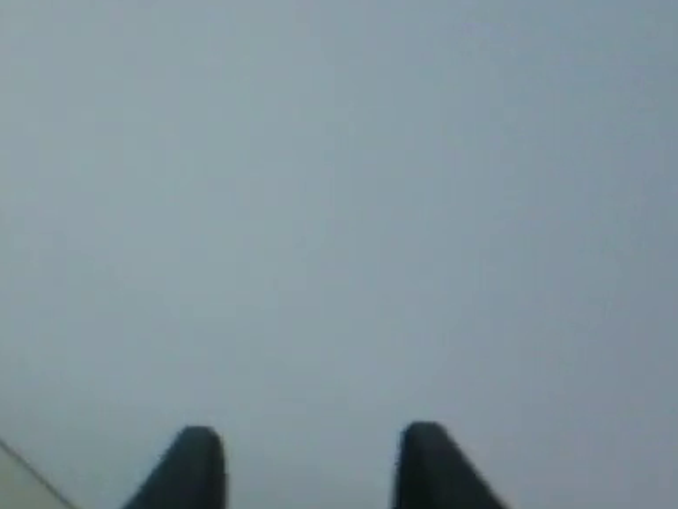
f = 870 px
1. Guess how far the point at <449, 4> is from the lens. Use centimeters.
32.8 centimeters
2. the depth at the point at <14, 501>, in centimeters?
53.7 centimeters
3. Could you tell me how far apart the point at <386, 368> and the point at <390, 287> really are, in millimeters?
33 millimeters
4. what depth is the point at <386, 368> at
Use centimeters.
35.5 centimeters
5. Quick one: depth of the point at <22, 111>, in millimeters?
552 millimeters
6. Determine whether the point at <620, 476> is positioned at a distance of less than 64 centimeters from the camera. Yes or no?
yes
